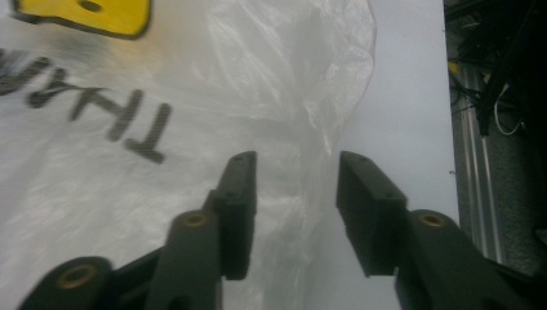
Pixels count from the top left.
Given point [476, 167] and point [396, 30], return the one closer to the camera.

The closer one is point [396, 30].

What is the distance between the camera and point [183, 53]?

Depth: 7.0 inches.

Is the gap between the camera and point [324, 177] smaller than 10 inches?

Yes

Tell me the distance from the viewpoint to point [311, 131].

About 6.6 inches.

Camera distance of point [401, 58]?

I'd estimate 8.1 inches.

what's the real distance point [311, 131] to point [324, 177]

approx 1.2 inches

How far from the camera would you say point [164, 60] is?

It's roughly 7.0 inches from the lens.

